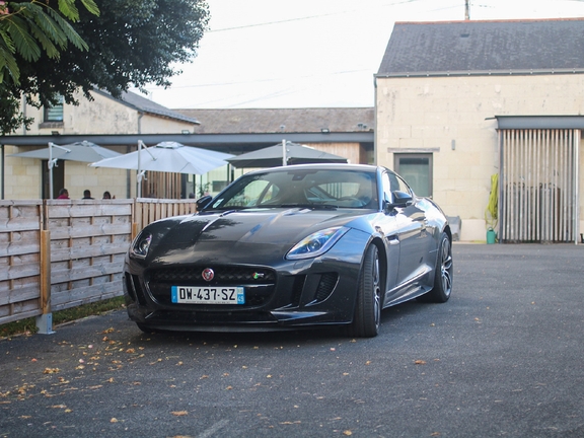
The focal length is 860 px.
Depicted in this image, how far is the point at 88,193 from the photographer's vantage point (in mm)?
22422

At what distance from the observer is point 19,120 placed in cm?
1712

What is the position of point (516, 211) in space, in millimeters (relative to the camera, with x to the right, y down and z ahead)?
(6095, -206, 23406)

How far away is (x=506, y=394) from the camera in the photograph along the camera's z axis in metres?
4.54

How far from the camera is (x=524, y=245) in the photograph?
22.0 meters

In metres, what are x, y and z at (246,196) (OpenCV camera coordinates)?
(-0.40, -0.20, 7.69)

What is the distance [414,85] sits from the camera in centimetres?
2495

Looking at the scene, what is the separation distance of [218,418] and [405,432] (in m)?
0.90

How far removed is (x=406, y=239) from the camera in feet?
25.2

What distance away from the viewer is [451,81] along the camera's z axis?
24.7 metres

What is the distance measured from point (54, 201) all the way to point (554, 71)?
1965 centimetres

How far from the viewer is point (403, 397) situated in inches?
177

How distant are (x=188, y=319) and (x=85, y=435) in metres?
2.29

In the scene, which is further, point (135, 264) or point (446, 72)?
point (446, 72)

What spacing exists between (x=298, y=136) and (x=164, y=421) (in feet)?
76.3

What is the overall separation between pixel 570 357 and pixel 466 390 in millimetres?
1318

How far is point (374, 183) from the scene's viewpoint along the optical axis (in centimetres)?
761

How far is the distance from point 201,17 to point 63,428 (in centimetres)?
1075

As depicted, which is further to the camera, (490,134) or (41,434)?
(490,134)

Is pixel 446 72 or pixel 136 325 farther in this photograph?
pixel 446 72

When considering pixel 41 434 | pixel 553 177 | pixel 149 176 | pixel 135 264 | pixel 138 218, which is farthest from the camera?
pixel 149 176

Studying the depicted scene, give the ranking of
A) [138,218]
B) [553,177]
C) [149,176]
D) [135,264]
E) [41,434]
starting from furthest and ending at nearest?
[149,176] > [553,177] > [138,218] > [135,264] > [41,434]

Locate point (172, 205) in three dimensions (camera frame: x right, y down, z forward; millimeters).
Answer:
(-1476, -170, 10687)
